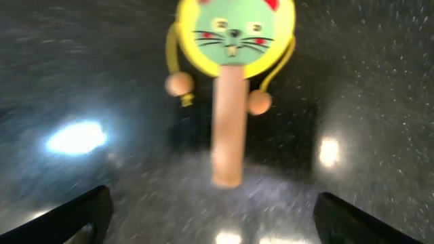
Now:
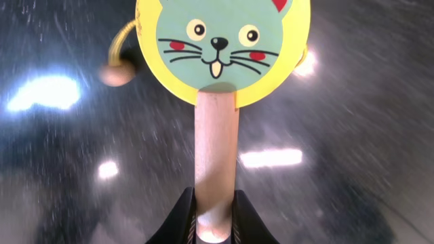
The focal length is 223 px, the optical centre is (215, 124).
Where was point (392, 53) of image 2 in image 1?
out of view
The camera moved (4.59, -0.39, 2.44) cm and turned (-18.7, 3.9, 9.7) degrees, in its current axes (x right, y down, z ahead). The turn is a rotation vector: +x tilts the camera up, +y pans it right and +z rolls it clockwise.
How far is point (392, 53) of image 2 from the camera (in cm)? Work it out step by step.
Match in image 1: out of view, so can't triangulate
Depth by eye ≈ 9.3 cm
